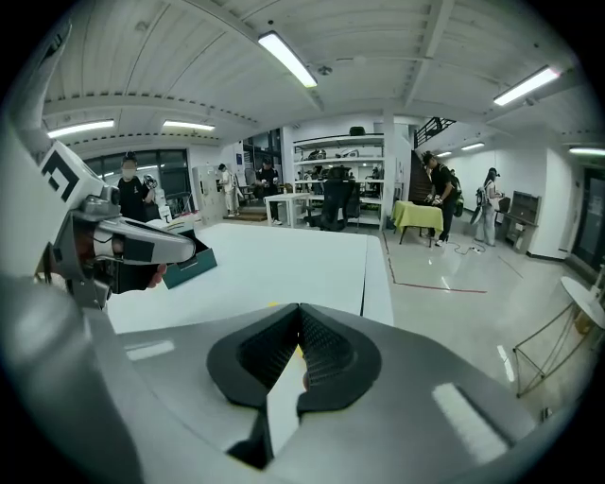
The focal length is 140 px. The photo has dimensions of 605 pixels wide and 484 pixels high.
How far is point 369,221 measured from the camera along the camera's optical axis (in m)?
2.831

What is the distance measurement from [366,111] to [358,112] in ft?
0.568

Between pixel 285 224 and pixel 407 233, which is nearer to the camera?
pixel 407 233

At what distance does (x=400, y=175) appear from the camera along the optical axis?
14.309 feet

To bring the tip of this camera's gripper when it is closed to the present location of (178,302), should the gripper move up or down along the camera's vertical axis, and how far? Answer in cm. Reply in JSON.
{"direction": "down", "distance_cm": 7.4}

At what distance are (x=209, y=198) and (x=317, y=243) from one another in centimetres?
487.6

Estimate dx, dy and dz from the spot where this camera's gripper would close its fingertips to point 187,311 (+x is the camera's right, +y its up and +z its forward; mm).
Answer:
(-191, -78, 89)

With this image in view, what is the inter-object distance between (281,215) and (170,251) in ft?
12.419

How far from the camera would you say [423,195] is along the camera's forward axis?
4389 millimetres

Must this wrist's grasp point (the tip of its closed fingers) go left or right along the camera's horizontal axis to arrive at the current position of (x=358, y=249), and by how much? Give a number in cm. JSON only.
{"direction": "right", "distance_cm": 17.2}

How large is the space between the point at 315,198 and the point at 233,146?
4335mm

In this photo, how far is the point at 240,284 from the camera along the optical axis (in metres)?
0.272

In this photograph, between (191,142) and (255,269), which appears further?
(191,142)

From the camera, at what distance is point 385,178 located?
8.579ft

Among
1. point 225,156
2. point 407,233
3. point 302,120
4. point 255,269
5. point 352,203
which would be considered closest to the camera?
point 255,269

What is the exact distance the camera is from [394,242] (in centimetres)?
220.7

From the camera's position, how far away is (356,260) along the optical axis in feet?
1.097

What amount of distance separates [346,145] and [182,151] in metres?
4.994

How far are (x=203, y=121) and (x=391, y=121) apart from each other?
14.829 ft

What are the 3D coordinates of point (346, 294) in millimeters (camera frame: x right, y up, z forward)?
(81, -101, 234)

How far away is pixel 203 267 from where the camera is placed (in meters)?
0.304

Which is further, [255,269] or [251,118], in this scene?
[251,118]

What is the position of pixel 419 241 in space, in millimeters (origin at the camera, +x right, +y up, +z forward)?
(2162, -85, 2155)

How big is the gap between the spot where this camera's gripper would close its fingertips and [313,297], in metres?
0.140

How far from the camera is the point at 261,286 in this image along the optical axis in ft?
0.868

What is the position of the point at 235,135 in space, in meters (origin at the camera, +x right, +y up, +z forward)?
(-2.133, 3.362, 3.926)

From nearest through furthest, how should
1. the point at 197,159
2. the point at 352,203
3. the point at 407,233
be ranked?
the point at 352,203 → the point at 407,233 → the point at 197,159
